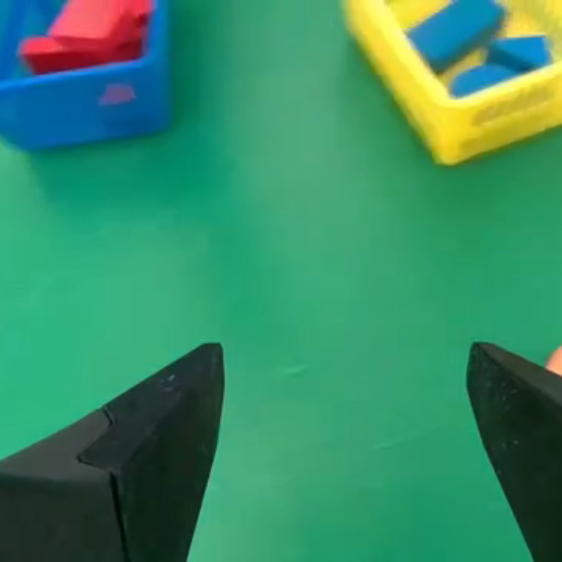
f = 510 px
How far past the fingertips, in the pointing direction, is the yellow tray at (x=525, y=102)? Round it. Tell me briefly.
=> About 6 in, forward only.
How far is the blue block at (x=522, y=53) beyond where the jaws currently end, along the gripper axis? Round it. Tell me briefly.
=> Roughly 8 in ahead of the tips.
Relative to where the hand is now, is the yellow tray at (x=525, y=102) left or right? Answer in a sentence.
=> I'd say right.
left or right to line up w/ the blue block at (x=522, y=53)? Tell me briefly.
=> Should be right.
